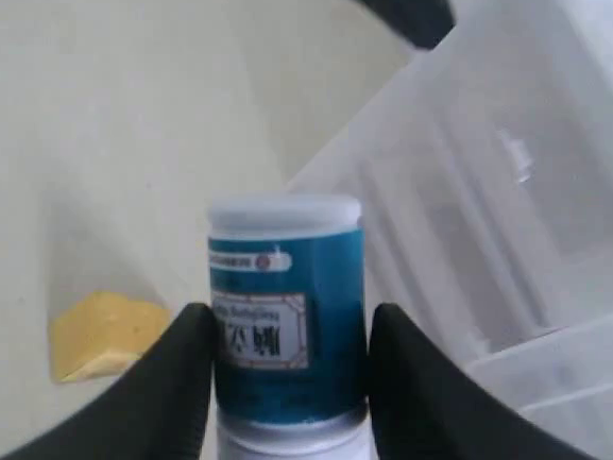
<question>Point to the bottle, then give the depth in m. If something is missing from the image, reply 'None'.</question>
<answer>(288, 277), 0.11 m</answer>
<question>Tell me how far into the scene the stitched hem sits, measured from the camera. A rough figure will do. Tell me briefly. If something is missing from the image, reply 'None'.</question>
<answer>None</answer>
